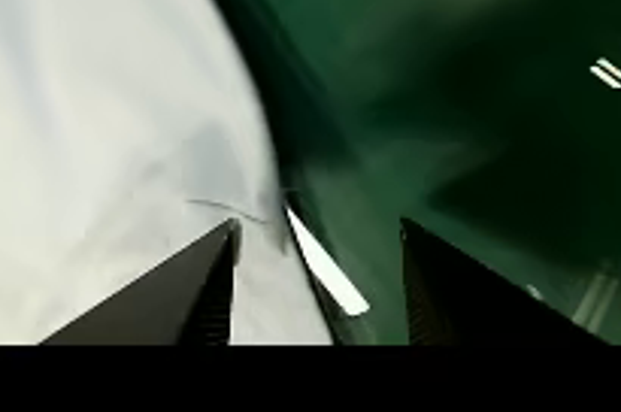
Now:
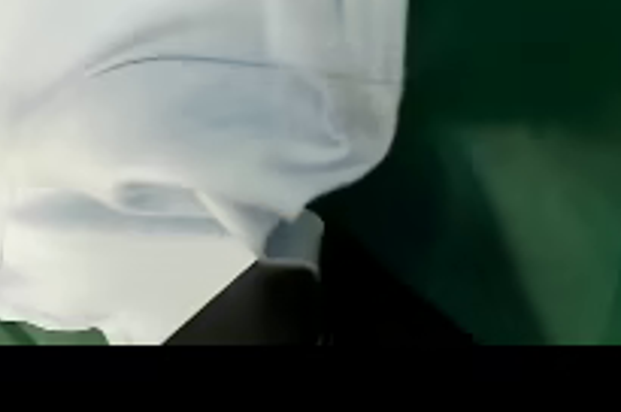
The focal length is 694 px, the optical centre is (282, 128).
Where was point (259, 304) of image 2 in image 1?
on the gripper
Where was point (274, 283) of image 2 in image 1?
on the gripper
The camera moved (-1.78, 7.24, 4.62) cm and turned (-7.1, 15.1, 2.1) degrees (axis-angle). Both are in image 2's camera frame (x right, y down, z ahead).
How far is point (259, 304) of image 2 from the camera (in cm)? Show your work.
In image 1: it moves with the camera, so can't triangulate
Depth ~ 14.0 cm
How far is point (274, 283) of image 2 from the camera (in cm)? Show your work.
In image 1: it moves with the camera, so can't triangulate
Depth ~ 15.0 cm
